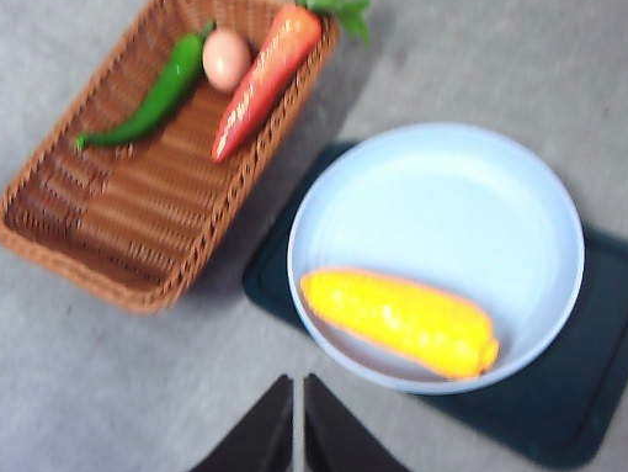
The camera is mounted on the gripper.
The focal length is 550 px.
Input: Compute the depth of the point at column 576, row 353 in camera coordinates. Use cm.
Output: Approx. 36.5 cm.
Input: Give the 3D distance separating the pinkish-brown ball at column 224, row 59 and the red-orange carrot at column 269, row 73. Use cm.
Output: Approx. 6.5 cm.
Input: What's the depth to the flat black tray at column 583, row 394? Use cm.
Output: Approx. 35.2 cm.
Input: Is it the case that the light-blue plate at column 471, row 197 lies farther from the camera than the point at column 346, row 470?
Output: Yes.
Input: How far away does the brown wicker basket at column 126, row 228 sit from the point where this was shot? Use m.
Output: Approx. 0.478 m.
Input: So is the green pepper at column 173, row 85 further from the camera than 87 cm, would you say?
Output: No.
